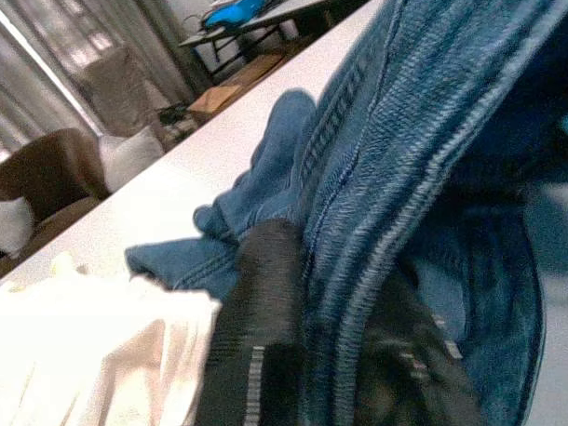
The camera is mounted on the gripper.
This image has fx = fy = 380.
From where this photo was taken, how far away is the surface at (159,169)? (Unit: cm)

Around 62.9 cm

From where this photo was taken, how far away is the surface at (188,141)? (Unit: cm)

Around 66.8 cm

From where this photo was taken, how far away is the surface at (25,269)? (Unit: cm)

Around 57.4 cm

